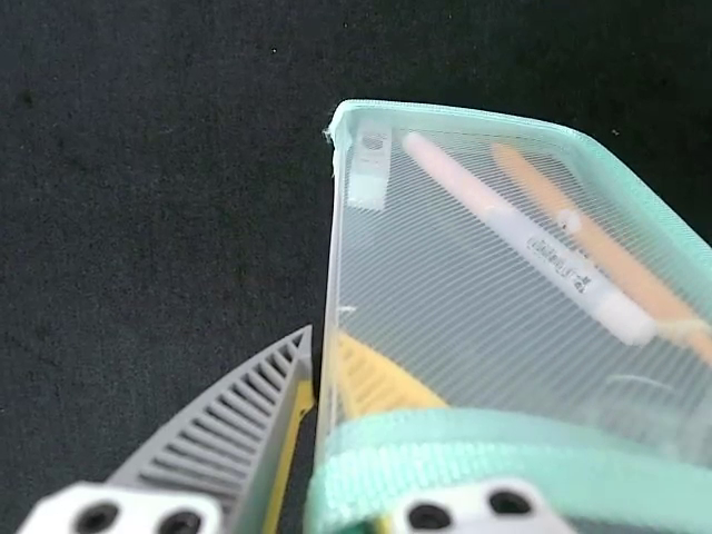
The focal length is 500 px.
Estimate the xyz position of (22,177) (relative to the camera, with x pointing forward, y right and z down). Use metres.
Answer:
(0.244, -0.154, -0.040)

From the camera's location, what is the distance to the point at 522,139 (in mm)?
235

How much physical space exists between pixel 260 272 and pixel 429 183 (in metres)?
0.092

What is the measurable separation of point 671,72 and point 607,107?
3.1 centimetres

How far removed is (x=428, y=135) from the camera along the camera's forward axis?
0.237 meters

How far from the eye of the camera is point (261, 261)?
9.80 inches

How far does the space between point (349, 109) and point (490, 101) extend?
0.065 m

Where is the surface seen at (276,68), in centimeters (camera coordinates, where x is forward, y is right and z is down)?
(23.2, -3.1, -8.8)

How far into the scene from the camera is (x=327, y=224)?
0.244 m

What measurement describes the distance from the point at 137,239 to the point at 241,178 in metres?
0.060

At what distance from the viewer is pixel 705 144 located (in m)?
0.237

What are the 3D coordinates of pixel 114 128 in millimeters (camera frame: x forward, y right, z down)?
(240, -108, -62)

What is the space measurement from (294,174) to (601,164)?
0.139 m

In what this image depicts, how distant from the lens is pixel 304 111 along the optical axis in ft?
0.773

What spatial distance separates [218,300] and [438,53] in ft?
0.516

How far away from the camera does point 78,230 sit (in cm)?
24.8

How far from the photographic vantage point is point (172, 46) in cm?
23.3

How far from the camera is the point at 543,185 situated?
0.729 ft
